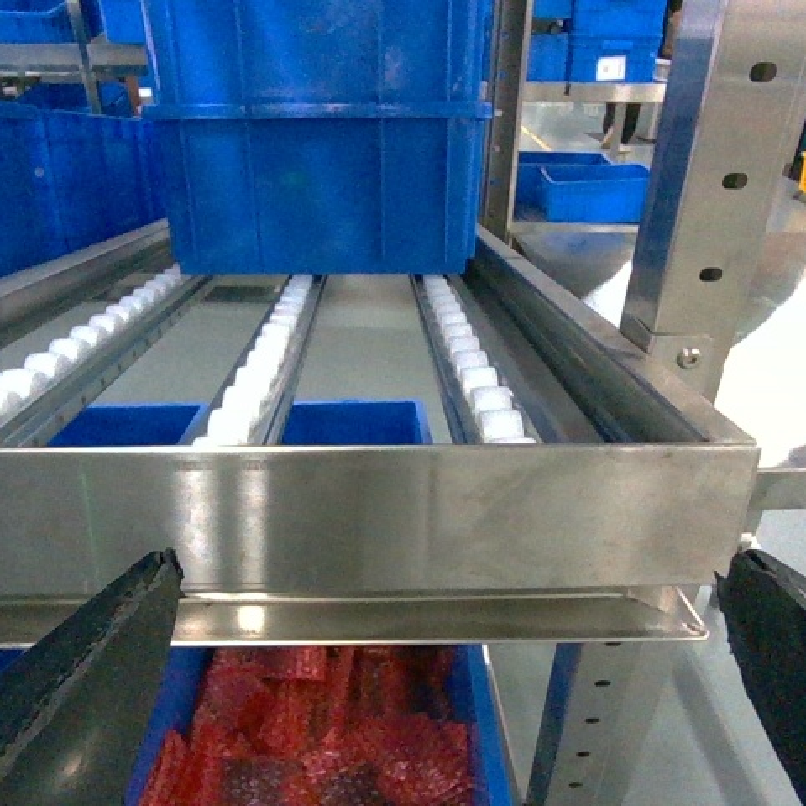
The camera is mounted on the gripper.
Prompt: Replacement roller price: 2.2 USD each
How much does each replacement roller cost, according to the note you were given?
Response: 2.2 USD

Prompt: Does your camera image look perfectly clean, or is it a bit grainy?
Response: A bit grainy

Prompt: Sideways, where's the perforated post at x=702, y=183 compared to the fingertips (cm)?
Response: 14 centimetres to the right.

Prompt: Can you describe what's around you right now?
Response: I'm facing a metal rack with rows of small rollers, and a large plastic bin is resting on them. Below is another bin holding red, bubble-textured packaging. More bins and shelving stand in the background of what looks like an industrial space.

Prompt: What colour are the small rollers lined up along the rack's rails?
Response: White

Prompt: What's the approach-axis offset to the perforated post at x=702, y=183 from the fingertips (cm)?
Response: 28 centimetres.

